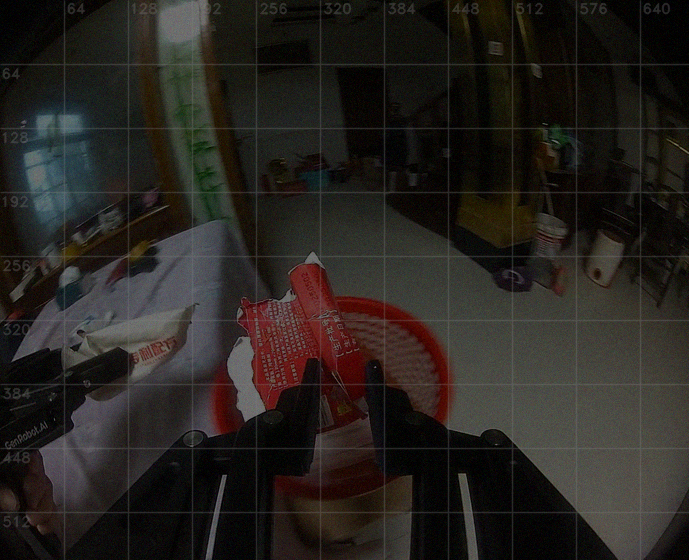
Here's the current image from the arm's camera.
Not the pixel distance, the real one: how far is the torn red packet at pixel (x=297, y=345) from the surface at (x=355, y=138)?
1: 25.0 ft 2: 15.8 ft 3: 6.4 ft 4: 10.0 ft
2
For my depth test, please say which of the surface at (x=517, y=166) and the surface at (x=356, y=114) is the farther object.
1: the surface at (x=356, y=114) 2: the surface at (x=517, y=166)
1
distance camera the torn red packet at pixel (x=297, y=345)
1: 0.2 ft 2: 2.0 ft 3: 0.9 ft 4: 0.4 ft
4
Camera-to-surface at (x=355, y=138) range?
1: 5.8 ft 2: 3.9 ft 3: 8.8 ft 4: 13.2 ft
4
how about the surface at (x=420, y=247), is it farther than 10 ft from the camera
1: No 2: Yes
1
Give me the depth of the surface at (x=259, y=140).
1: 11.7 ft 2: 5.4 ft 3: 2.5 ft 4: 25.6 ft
1
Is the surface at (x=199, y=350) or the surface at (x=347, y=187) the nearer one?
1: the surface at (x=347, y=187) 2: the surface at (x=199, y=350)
2
